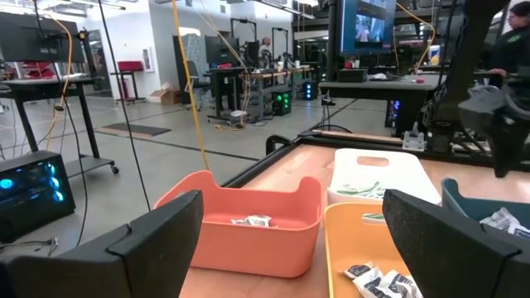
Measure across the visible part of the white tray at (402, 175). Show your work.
Actual span ≈ 14.6 cm
Edge pixels: (333, 176), (427, 176)
Span in the image = 427 − 333 = 94 px
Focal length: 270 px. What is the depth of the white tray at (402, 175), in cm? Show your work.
Distance = focal length × actual span ÷ span in the image = 270 × 14.6 ÷ 94 = 41.9 cm
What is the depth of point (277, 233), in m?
0.283
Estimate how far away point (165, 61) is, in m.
4.773
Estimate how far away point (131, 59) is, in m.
4.806
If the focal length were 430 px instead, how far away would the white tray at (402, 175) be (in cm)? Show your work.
Distance = focal length × actual span ÷ span in the image = 430 × 14.6 ÷ 94 = 66.8 cm
